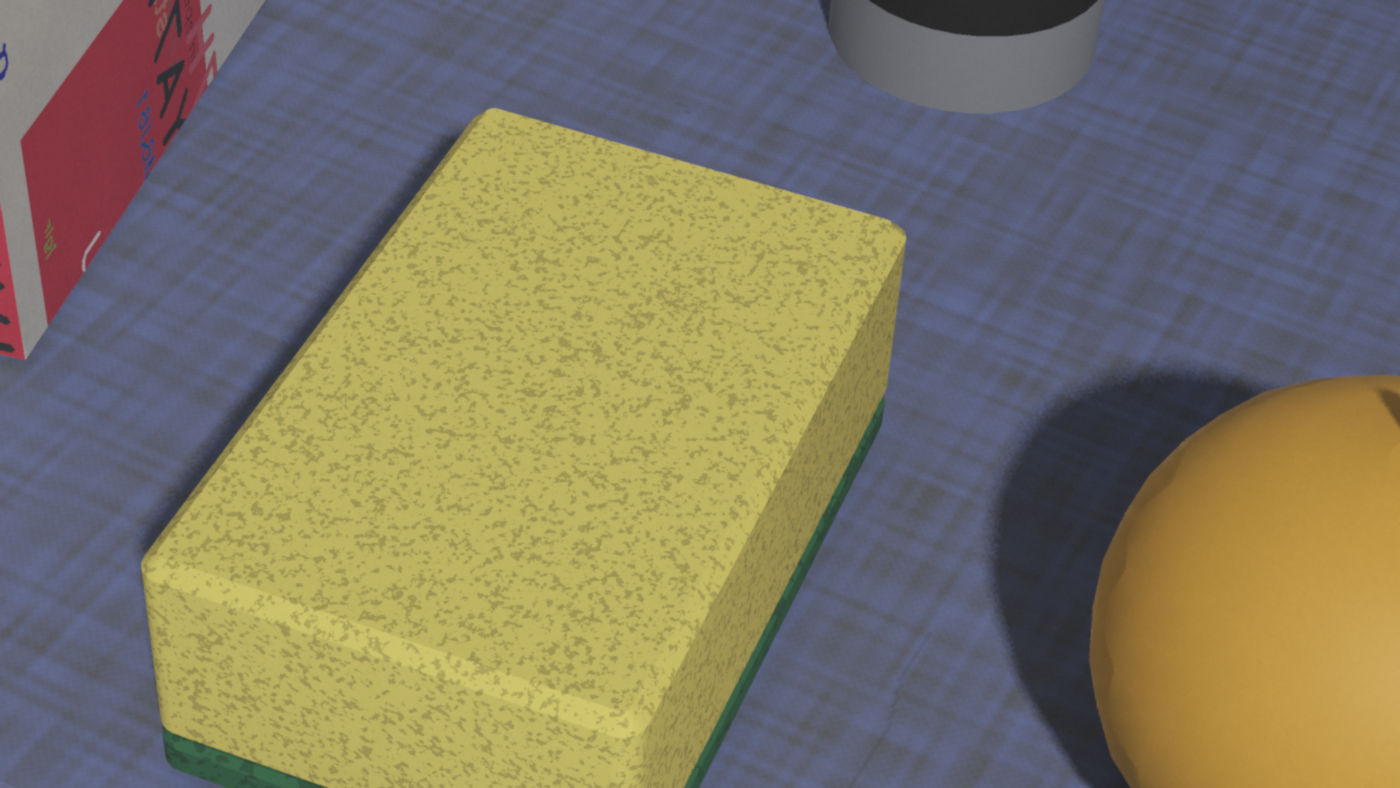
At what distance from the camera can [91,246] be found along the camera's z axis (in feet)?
1.33

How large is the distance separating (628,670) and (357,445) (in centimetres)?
4.7

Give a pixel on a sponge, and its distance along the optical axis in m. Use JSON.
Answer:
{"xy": [529, 481], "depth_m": 0.327}

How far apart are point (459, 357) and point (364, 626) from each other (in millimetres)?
45

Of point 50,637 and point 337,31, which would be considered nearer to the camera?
point 50,637

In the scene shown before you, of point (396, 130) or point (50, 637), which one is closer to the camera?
point (50, 637)

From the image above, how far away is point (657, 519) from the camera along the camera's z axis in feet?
1.06

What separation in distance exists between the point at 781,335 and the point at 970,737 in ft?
0.18

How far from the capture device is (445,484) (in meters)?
0.33

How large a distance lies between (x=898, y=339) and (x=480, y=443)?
0.09 metres

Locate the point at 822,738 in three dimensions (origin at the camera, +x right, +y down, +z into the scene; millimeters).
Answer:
(15, 43, 348)

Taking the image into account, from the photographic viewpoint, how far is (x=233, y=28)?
0.44 meters

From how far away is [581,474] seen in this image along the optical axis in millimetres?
328

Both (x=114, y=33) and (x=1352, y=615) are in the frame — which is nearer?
(x=1352, y=615)

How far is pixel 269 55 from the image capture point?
17.52 inches

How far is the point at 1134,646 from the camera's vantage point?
0.31m

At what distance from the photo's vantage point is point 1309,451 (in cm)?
30.6

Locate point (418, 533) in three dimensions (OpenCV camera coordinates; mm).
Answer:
(-32, 16, 320)
